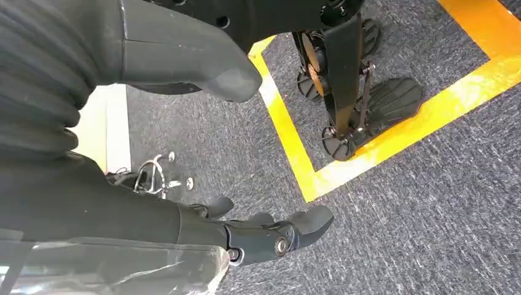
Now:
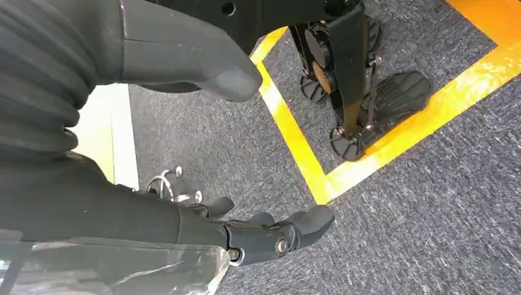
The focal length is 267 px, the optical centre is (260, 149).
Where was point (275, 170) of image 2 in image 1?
[267, 163]
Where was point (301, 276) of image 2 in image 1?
[285, 268]
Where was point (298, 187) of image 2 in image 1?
[288, 181]
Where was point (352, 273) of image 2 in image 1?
[333, 268]
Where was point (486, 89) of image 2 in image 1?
[475, 101]
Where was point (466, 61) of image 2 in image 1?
[459, 72]
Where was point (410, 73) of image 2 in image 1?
[405, 79]
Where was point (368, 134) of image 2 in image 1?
[359, 136]
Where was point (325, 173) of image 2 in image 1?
[315, 170]
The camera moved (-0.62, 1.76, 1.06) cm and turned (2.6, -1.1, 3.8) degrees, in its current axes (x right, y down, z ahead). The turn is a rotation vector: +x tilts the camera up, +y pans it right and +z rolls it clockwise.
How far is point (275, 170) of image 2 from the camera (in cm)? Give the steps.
Same point in image 1: (267, 163)
Lens distortion: small
Without the rotation = (267, 163) rotated by (-2.6, 1.1, -3.8) degrees = (273, 175)
Parallax in y = 175 − 170 = 5 px, too small to triangulate
Depth by eye ≈ 90.9 cm
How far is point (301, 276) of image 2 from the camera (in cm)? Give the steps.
Same point in image 1: (285, 268)
Lens distortion: small
Without the rotation = (285, 268) rotated by (-2.6, 1.1, -3.8) degrees = (299, 281)
Parallax in y = 281 − 276 = 5 px, too small to triangulate
Depth by eye ≈ 77.6 cm
